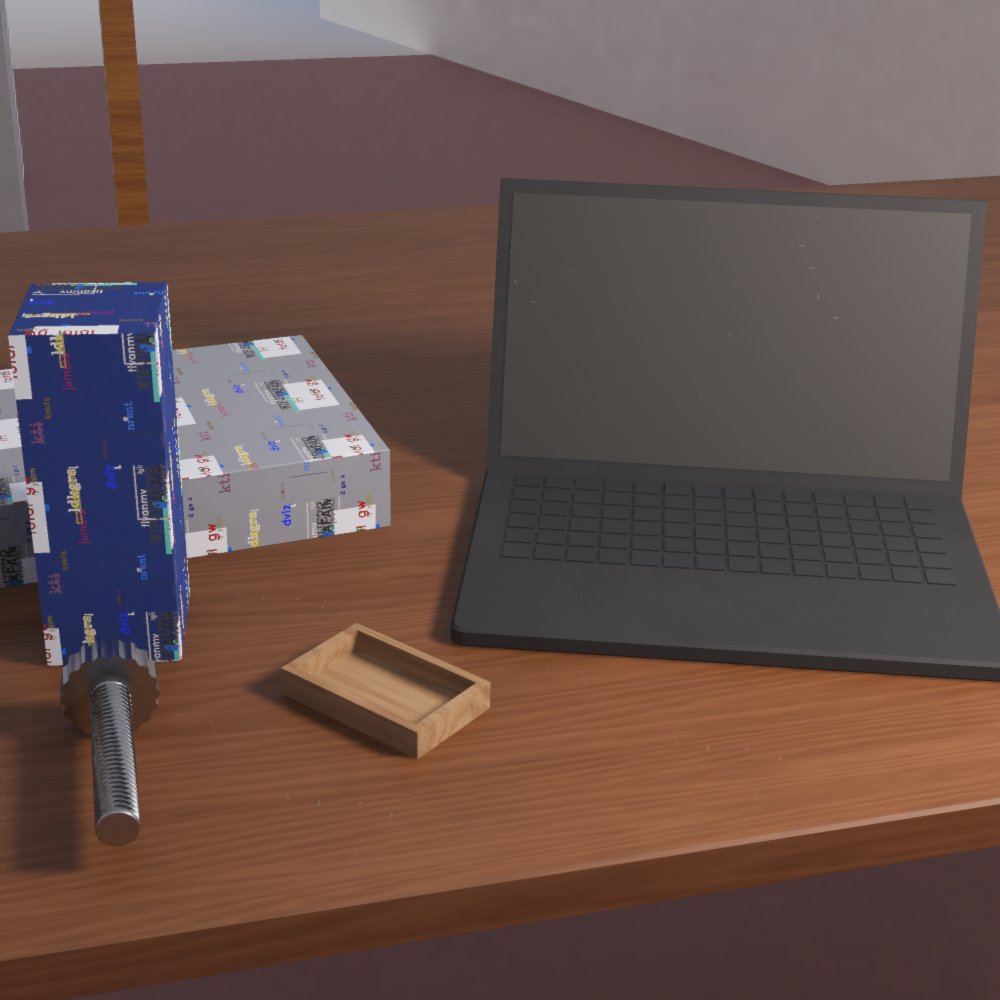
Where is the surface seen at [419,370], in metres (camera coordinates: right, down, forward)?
(-0.061, -0.098, 1.264)

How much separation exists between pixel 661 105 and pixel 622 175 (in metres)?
0.497

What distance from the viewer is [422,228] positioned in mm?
1578

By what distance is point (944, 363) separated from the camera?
1.054 metres

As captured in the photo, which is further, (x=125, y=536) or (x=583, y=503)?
(x=583, y=503)

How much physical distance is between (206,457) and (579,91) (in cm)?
409.3

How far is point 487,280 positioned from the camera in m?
1.450

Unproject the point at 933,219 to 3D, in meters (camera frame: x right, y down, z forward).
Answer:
(0.272, -0.176, 1.045)

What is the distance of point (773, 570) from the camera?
969 mm

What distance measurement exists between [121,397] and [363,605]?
202 millimetres

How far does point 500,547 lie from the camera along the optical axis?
98.9 cm

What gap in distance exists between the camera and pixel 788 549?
3.263 ft

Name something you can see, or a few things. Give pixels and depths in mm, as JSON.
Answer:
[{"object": "bolt", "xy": [109, 712], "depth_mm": 790}, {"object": "laptop", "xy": [732, 431], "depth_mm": 1070}]

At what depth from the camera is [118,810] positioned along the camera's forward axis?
0.723 m

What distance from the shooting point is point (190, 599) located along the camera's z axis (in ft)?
3.120

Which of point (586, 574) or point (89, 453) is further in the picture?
point (586, 574)

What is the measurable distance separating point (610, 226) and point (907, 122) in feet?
10.146

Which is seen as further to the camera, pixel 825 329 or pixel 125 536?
pixel 825 329
